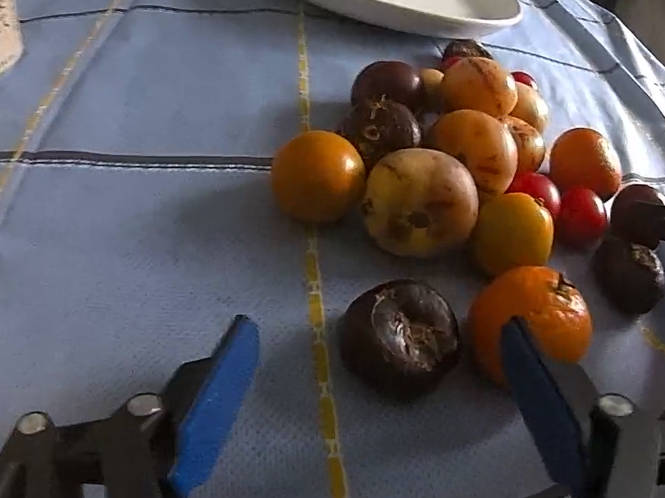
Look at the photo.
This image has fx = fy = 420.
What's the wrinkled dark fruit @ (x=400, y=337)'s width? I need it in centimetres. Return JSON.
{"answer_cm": 3.9}

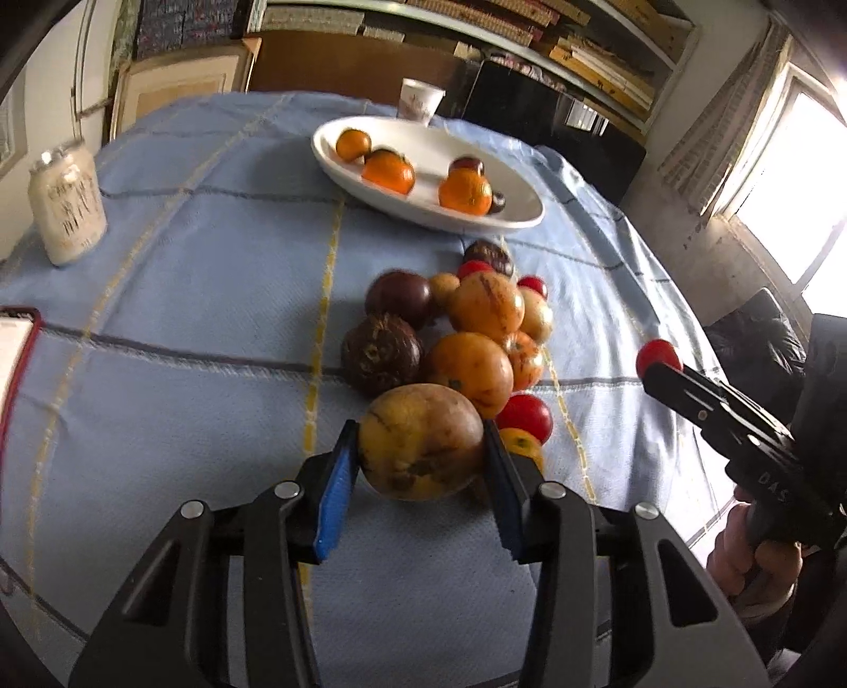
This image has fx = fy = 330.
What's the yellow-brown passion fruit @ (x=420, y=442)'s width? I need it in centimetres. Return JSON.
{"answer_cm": 4.4}

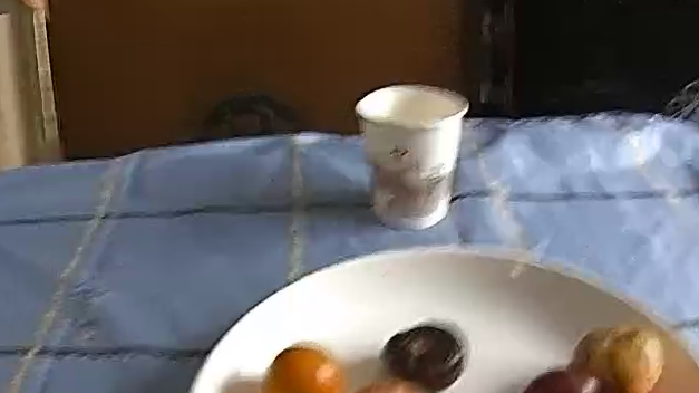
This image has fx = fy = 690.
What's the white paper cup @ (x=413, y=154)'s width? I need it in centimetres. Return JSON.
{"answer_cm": 6.4}

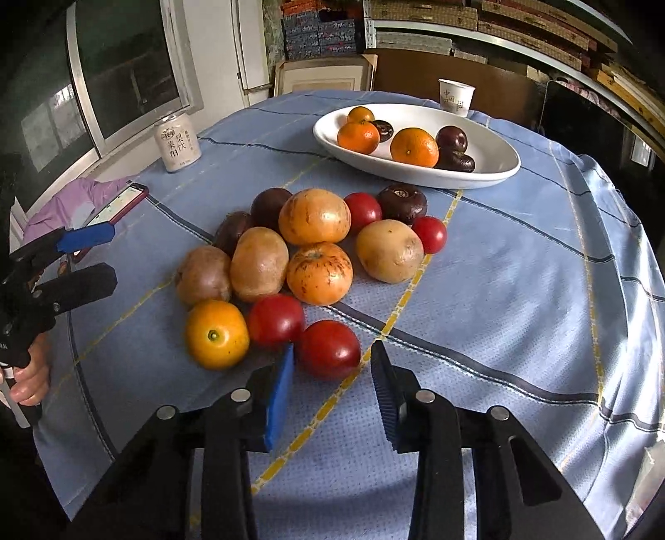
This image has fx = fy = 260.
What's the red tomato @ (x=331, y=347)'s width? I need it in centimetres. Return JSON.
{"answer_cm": 3.0}

